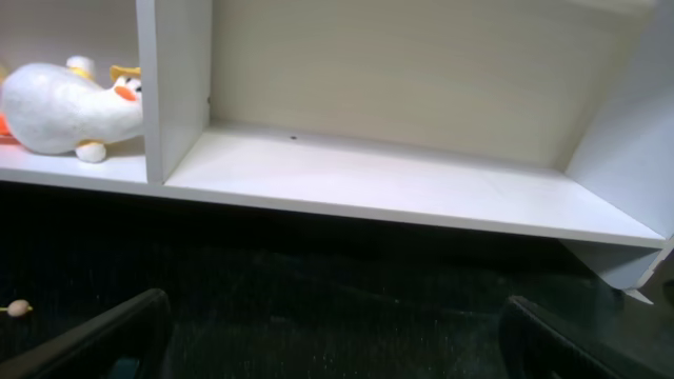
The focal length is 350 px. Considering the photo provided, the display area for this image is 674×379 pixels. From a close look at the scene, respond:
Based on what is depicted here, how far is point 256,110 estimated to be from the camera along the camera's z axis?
483mm

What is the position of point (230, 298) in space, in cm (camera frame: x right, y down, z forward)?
(-9.6, 9.6, 31.3)

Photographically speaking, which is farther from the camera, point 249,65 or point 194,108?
point 249,65

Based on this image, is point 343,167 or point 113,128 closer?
point 113,128

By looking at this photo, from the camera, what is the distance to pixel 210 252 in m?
0.363

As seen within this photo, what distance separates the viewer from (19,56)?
403 millimetres

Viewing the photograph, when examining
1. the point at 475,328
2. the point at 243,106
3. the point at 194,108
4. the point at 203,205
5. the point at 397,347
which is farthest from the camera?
the point at 243,106

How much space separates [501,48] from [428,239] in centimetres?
27.7

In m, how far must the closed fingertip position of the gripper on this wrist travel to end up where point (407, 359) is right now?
0.226

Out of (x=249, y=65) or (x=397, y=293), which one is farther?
(x=249, y=65)

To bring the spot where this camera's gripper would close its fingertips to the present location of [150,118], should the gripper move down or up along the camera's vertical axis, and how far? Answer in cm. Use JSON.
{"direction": "up", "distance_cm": 8.9}

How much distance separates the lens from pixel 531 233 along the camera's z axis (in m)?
0.343

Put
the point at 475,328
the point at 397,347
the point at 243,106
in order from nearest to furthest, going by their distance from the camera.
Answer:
the point at 397,347 → the point at 475,328 → the point at 243,106

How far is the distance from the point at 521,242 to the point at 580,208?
9.4cm

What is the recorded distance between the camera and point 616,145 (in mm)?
461

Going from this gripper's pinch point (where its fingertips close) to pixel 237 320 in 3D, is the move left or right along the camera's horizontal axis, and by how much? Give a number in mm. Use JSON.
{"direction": "left", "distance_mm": 84}

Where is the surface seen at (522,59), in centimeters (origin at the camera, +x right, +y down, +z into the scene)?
(25.9, -18.4, 47.3)

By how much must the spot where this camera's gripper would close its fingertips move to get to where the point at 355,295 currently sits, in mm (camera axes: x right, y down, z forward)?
(20, 71, 243)

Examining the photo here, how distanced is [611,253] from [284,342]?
41.9 cm

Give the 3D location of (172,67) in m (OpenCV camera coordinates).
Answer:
(-0.139, -0.107, 0.293)

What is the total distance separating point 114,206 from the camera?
402 millimetres

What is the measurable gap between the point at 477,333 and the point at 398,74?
0.334 m

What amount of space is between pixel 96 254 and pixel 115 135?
121 millimetres

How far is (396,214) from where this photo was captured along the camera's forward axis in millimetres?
322

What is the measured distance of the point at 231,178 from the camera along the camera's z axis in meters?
0.324

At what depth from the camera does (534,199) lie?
0.414m

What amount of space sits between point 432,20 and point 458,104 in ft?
0.400
